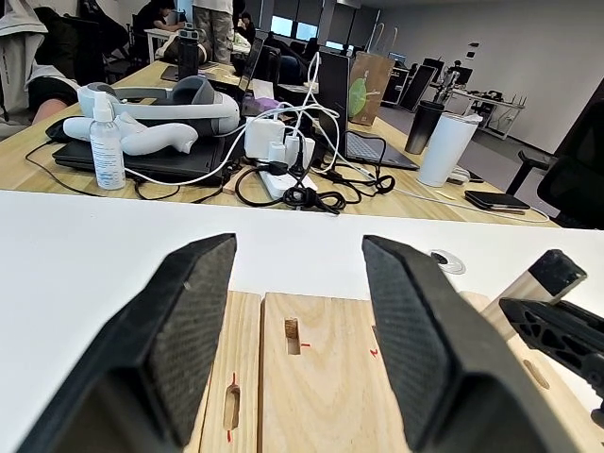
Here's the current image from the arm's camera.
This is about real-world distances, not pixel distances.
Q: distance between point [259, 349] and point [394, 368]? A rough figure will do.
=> approximately 18cm
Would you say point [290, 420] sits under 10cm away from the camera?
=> no
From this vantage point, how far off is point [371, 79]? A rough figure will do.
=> approximately 121cm
